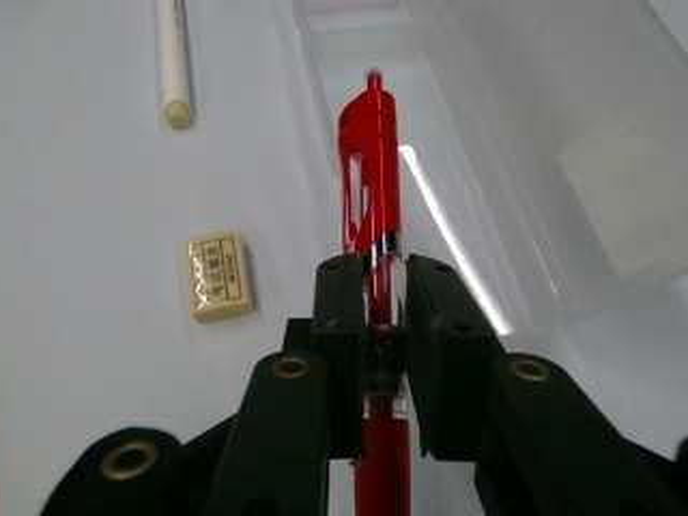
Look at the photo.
Find a red pen. Give the pixel, then the depth in inches.
(370, 162), 4 inches
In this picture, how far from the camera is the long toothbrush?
I can't spot any long toothbrush.
